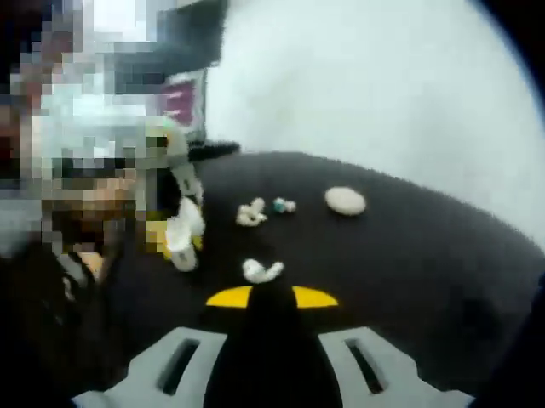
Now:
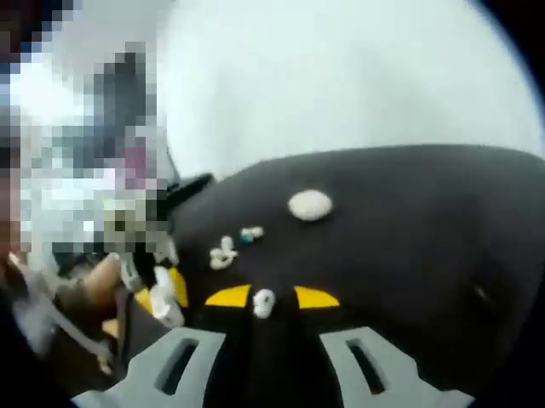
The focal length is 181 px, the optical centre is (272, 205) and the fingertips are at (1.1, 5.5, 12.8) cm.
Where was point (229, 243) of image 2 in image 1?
[260, 206]
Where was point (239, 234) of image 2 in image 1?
[273, 202]
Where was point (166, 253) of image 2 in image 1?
[193, 191]
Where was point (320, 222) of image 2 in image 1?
[351, 218]
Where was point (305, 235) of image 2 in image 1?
[332, 226]
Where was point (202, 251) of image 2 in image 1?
[230, 205]
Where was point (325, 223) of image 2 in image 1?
[354, 222]
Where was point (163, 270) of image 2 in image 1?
[191, 202]
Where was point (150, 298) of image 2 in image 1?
[165, 228]
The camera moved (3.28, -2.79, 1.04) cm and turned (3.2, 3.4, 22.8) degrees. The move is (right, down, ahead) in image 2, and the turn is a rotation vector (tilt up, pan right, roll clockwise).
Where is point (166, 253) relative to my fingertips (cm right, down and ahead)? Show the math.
Match in image 1: (193, 191)
Lens distortion: too large to triangulate
Depth by eye ≈ 20.0 cm
Right of the camera ≈ -13.8 cm
Down from the camera ≈ 6.3 cm
Offset = (right, down, depth) − fingertips = (-13.8, 6.3, 20.0) − (1.1, 5.5, 12.8) = (-14.9, 0.8, 7.2) cm
If I closed now, would that point be between the fingertips? no
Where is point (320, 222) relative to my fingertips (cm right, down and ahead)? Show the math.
Match in image 1: (351, 218)
Lens distortion: too large to triangulate
Depth by eye ≈ 22.0 cm
Right of the camera ≈ 6.0 cm
Down from the camera ≈ 2.1 cm
Offset = (right, down, depth) − fingertips = (6.0, 2.1, 22.0) − (1.1, 5.5, 12.8) = (4.9, -3.4, 9.2) cm
If I closed now, would that point be between the fingertips? no
